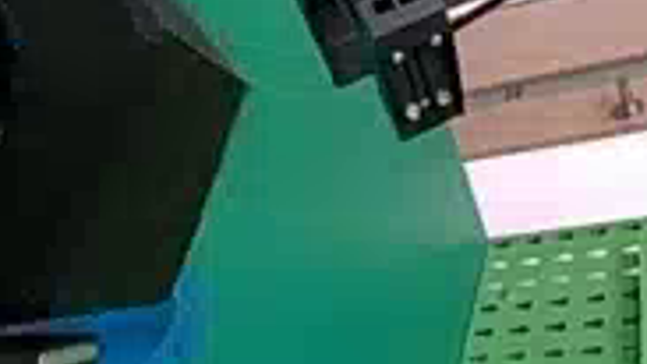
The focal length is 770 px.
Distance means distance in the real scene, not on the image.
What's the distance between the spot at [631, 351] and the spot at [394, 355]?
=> 0.307 meters.
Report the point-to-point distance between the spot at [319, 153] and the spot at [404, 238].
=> 0.192 meters.
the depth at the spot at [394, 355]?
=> 0.810 meters.
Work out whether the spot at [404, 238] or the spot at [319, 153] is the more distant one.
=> The spot at [404, 238].
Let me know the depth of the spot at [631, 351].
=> 0.883 meters.
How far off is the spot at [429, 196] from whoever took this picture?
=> 1.014 meters.
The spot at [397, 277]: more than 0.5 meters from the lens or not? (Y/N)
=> Y.
